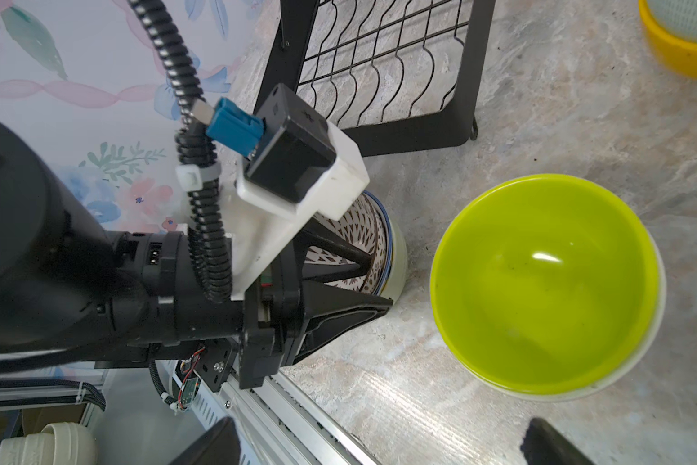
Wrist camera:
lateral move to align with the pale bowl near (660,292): right: 12.2 cm
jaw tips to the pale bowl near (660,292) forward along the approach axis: 5.3 cm
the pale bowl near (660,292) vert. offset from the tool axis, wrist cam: up: 1.6 cm
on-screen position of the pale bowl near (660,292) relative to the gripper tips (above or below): above
